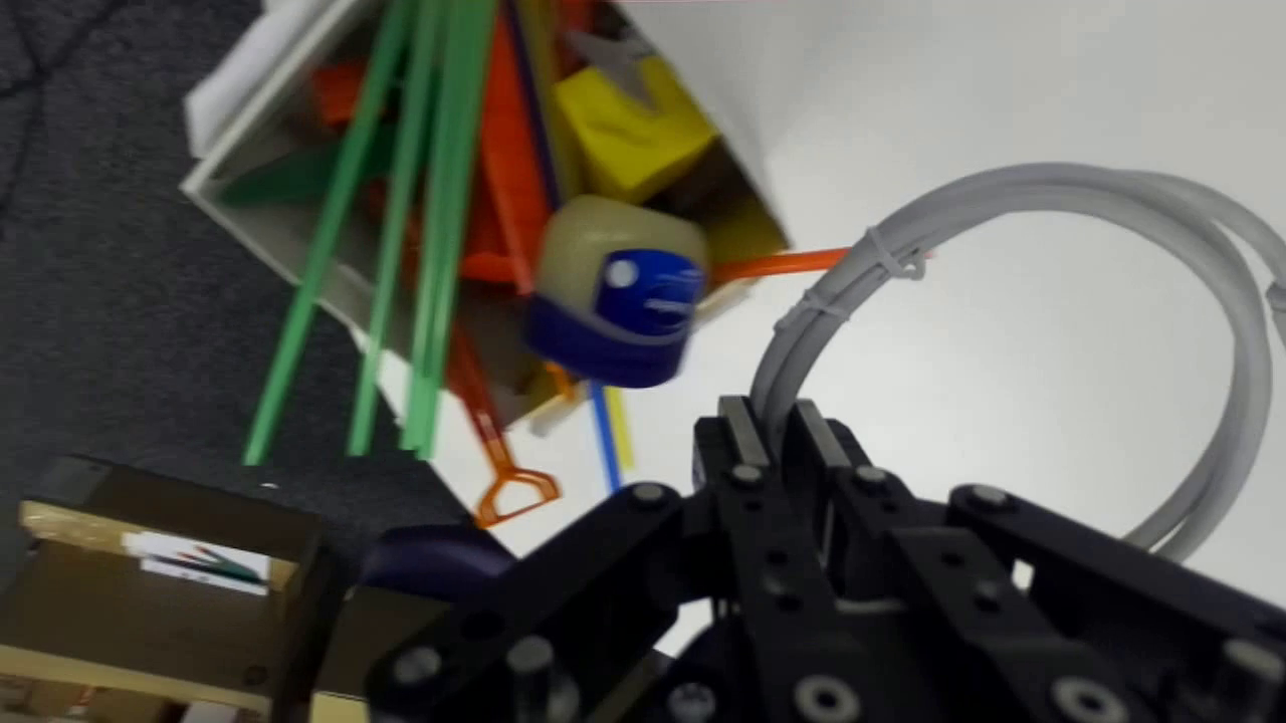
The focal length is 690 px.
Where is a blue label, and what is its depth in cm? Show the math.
Position in the image: (649, 279)
Edges: (643, 334), (655, 250)
Apparent span = sqrt((655 - 643)^2 + (334 - 250)^2) = 85 px
Physical span: about 3.2 cm
Depth = focal length * physical span / apparent span = 690 * 3.2 / 85 = 26.0 cm
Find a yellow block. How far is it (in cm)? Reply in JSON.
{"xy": [645, 144], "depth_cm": 27.0}
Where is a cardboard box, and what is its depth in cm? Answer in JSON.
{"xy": [100, 505], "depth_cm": 158.9}
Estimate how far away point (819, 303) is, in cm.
15.6
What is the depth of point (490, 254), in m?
0.301
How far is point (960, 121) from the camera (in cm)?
34.4
